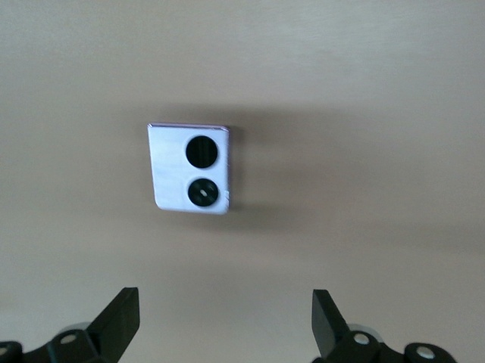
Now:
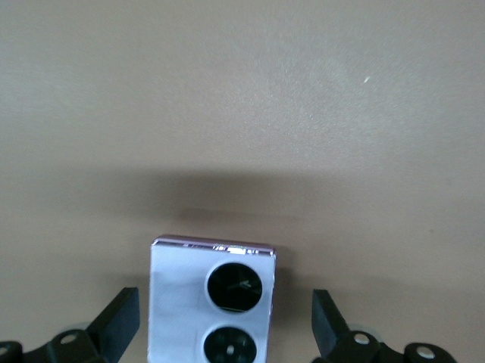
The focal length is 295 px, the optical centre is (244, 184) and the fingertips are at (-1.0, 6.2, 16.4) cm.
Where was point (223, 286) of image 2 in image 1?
[196, 153]
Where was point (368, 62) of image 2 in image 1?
out of view
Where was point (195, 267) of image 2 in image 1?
[176, 139]
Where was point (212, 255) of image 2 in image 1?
[186, 131]
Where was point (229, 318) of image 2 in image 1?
[200, 172]
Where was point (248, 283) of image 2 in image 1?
[211, 150]
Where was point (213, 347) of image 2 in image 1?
[193, 192]
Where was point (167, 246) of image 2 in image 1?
[157, 127]
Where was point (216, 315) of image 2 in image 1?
[192, 171]
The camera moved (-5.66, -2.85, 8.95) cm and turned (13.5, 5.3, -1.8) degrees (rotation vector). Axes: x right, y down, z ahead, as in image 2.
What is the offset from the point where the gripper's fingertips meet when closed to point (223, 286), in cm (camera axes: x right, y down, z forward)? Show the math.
Match in image 1: (196, 153)
Lens distortion: small
With the camera's turn undone = (196, 153) rotated by (-13.5, -5.3, 1.8) degrees = (167, 221)
Parallax in y = 221 - 286 = -65 px
Pixels from centre = 221 - 184 = 37 px
Depth = (focal length · move down - pixels from centre · move ahead) / parallax = (295 · (-2.85) - 37 · 8.95) / (-65) = (-840.75 - 331.15) / (-65) = -1171.9 / (-65) = 18.0 cm
Right of the camera = (x - centre x) · depth / focal length = (223 - 244) · 18.0 / 295 = -1.3 cm
Down from the camera = (y - centre y) · depth / focal length = (286 - 184) · 18.0 / 295 = 6.2 cm
Offset = (right, down, depth) - fingertips = (-1.3, 6.2, 18.0) - (-1.0, 6.2, 16.4) = (-0.3, 0.0, 1.6) cm
Is that point where the fingertips would close? no
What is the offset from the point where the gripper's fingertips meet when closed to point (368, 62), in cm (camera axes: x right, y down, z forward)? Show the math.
Match in image 1: out of view, so can't triangulate
Depth ≈ 16.4 cm
Right of the camera ≈ 7.0 cm
Down from the camera ≈ -6.9 cm
Offset = (right, down, depth) - fingertips = (7.0, -6.9, 16.4) - (-1.0, 6.2, 16.4) = (8.0, -13.1, 0.0) cm
Is that point where the fingertips would close? no
